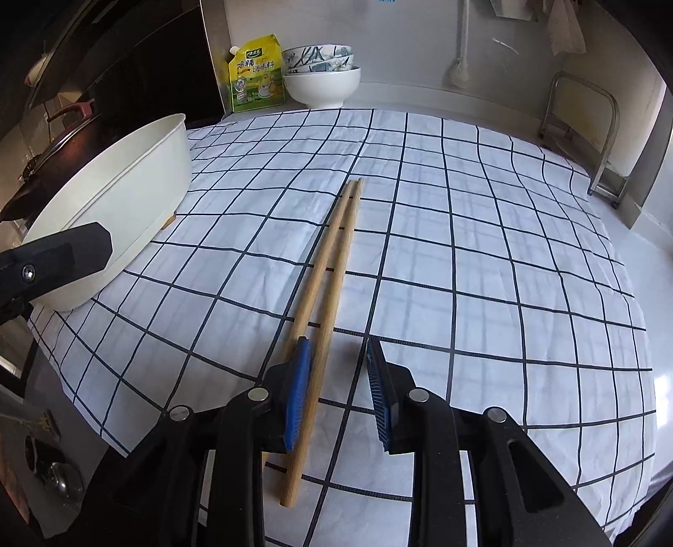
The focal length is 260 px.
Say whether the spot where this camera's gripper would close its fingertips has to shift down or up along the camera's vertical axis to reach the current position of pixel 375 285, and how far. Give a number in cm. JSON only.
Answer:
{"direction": "up", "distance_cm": 3.8}

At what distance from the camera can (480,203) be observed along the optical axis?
19.6 centimetres

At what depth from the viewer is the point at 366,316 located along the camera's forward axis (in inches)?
5.55

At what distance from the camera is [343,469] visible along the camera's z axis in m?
0.094

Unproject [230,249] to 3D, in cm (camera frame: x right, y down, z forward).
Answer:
(-7.8, -2.8, 17.7)

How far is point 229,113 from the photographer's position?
0.441 meters

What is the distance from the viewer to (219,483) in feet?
0.137

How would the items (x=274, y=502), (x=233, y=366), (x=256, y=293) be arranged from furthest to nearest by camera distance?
(x=256, y=293)
(x=233, y=366)
(x=274, y=502)

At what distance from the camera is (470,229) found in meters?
0.178

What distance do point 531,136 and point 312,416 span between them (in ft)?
1.896

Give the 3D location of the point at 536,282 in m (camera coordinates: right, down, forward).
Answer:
(0.141, -0.004, 0.144)

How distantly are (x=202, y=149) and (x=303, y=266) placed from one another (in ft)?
1.024

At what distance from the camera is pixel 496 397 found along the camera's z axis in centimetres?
10.6

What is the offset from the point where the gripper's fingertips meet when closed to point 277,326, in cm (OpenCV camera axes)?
(-3.5, -1.5, 1.1)

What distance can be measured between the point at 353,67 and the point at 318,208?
33.6 cm

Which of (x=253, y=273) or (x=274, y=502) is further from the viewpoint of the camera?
(x=253, y=273)

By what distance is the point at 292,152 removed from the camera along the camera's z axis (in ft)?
0.869

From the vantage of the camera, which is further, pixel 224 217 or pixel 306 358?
pixel 224 217

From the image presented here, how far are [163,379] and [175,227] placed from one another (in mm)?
149

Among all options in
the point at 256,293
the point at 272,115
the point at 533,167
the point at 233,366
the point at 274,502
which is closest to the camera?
the point at 274,502

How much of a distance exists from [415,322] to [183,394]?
0.444 ft

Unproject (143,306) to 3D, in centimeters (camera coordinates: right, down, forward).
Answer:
(-14.5, 1.4, 15.2)

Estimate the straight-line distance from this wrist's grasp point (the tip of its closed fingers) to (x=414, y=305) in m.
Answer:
0.051

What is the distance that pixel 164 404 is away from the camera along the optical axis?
110mm

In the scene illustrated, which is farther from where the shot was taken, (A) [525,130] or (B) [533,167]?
(A) [525,130]

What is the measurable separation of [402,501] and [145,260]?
0.252 m

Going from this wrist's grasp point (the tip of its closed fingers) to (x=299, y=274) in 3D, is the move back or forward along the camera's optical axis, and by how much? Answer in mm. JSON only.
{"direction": "forward", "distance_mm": 31}
